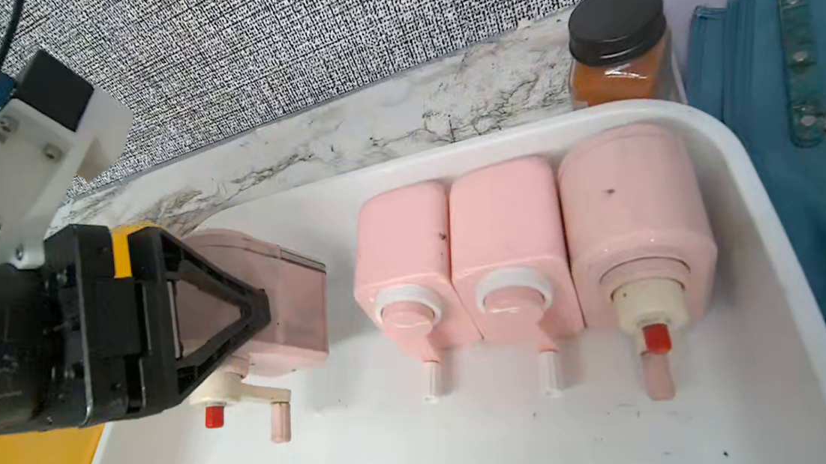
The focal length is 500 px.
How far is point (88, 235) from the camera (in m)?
0.186
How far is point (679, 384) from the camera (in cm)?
24.9
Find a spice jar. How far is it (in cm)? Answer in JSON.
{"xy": [615, 25], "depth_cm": 24.7}
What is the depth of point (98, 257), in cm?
18.5
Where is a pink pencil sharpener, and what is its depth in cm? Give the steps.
Pixel: (510, 255)
Opposite edges: (458, 292), (569, 270)
Span in the image = sqrt((569 - 458)**2 + (292 - 270)**2) = 113 px
Physical span ~ 5.3 cm
Depth = focal length * physical span / span in the image = 500 * 5.3 / 113 = 23.5 cm
